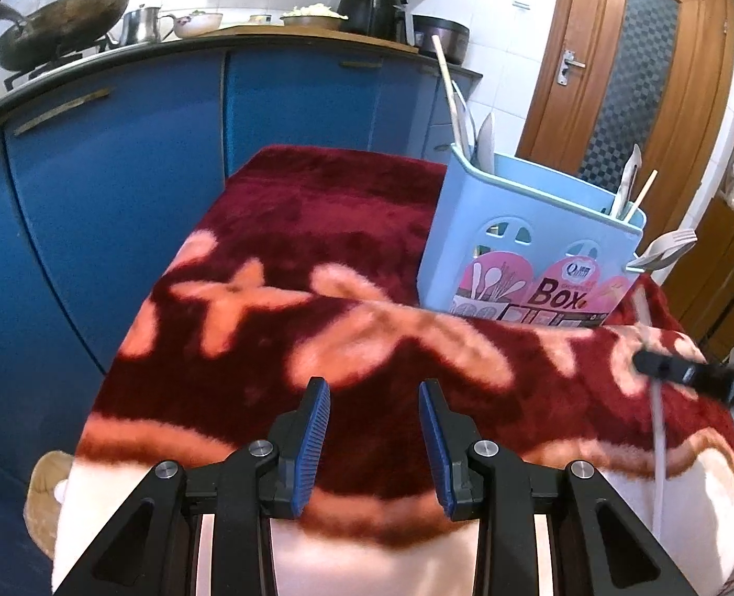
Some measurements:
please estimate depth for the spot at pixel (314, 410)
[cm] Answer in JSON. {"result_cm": 9.9}
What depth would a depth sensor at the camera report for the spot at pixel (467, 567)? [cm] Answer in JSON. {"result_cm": 10.4}
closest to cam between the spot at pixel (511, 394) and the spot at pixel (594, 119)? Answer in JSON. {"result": "spot at pixel (511, 394)"}
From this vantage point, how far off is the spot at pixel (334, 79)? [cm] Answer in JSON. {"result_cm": 61.7}
